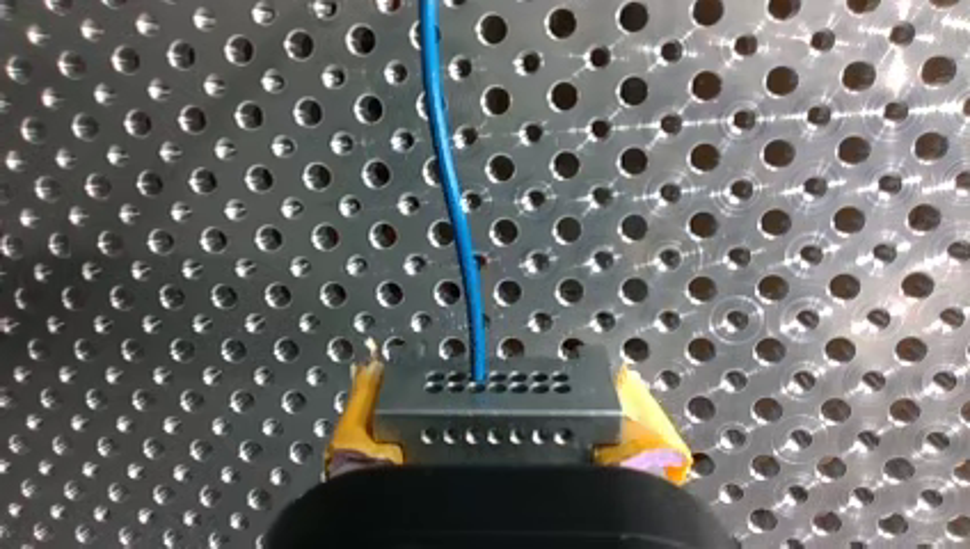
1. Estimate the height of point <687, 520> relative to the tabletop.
143 millimeters
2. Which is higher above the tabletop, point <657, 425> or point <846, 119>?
Point <657, 425>
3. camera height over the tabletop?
213 millimeters
